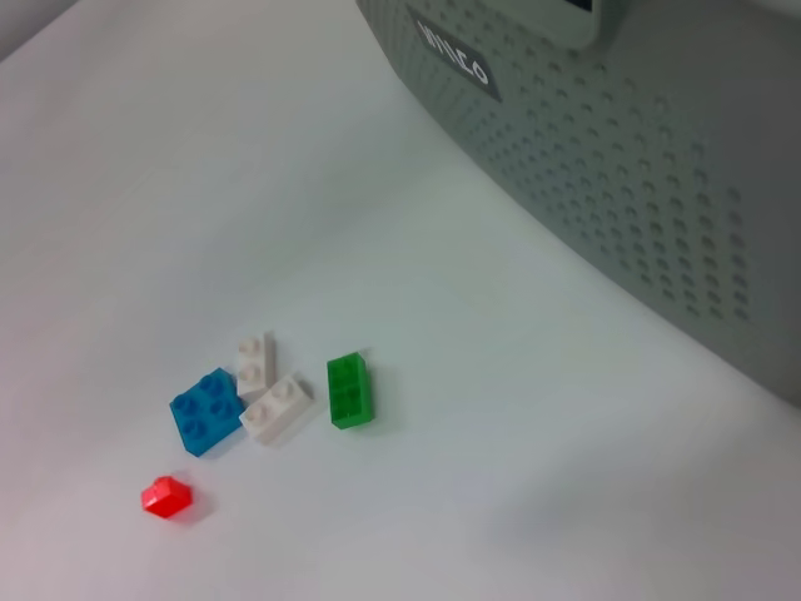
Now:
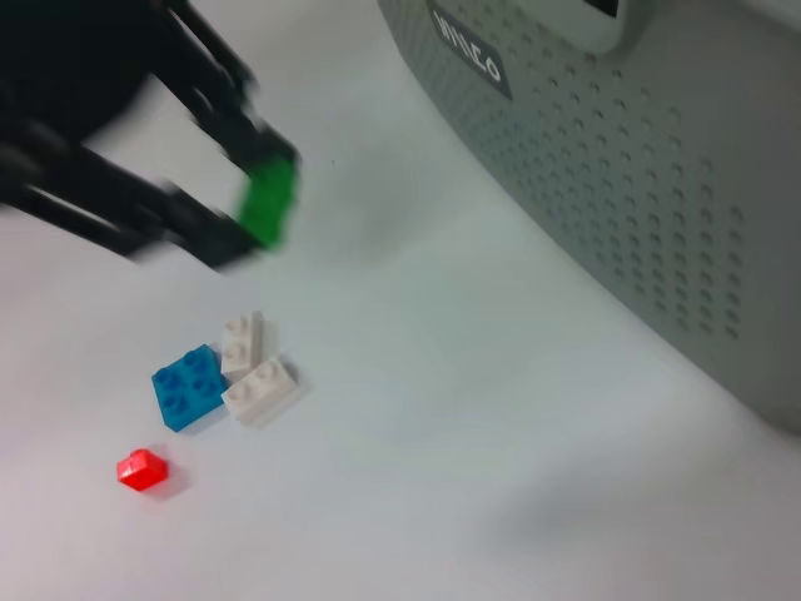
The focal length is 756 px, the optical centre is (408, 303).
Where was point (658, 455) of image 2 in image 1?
[679, 444]
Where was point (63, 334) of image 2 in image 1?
[80, 369]
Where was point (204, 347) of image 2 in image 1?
[219, 370]
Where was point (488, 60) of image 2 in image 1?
[475, 64]
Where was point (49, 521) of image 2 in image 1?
[79, 555]
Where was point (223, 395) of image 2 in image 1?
[241, 416]
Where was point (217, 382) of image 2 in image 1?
[233, 404]
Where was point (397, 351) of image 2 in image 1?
[409, 359]
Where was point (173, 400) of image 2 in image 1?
[192, 425]
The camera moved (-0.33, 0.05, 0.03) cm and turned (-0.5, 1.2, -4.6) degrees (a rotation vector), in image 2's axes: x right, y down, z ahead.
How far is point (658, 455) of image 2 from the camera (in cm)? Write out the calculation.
In image 1: (679, 444)
Lens distortion: small
Corrected for the turn = (679, 444) rotated by (0.5, -1.2, 4.6) degrees = (649, 457)
Disparity in x = 649 − 658 = -9 px, too small to triangulate
Depth ≈ 28.1 cm
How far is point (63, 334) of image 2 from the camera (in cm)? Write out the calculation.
In image 1: (80, 369)
Lens distortion: small
Corrected for the turn = (80, 369) rotated by (0.5, -1.2, 4.6) degrees = (57, 336)
Disparity in x = 57 − 63 = -6 px, too small to triangulate
Depth ≈ 42.2 cm
